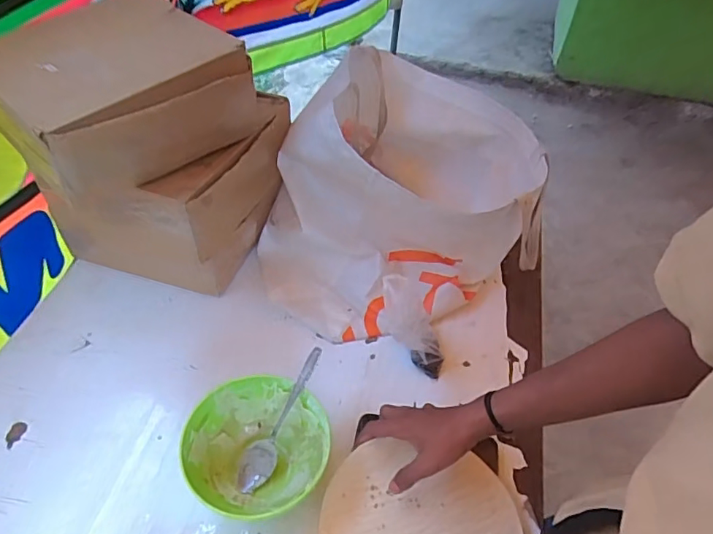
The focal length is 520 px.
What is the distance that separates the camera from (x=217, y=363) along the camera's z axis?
0.686 m

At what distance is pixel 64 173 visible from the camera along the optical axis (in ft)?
1.767

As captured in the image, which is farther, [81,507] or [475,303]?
[475,303]

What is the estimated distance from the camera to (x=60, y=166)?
1.746ft

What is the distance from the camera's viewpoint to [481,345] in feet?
2.352

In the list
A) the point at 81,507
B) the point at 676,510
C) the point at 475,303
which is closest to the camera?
the point at 676,510

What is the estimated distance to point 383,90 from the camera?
2.526ft

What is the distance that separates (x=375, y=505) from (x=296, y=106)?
7.447 feet

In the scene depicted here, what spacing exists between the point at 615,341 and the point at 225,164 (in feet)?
1.492

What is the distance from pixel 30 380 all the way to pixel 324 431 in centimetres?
38.1

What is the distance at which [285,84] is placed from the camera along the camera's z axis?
2498 mm

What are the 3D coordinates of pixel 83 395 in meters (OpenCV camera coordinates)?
(-0.335, 0.158, 0.644)

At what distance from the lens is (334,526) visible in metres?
0.540

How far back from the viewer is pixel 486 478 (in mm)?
575

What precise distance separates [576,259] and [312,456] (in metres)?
1.544

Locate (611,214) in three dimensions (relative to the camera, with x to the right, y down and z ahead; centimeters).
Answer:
(98.2, -20.4, 201.8)

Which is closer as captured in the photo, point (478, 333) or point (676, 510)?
point (676, 510)

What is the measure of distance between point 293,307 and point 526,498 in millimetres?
380

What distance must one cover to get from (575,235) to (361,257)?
1439 millimetres

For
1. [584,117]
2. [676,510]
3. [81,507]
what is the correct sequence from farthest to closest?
1. [584,117]
2. [81,507]
3. [676,510]

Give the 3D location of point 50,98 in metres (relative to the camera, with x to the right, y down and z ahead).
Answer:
(-0.324, -0.179, 0.556)

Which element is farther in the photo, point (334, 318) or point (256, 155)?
point (334, 318)

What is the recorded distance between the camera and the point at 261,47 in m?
1.460
